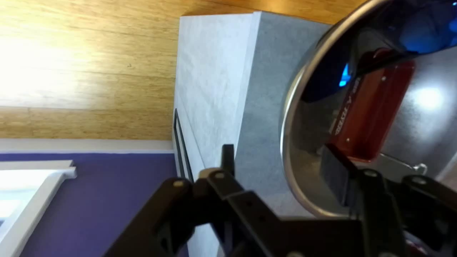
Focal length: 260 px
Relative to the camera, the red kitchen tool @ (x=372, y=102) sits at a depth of twenty-one centimetres.
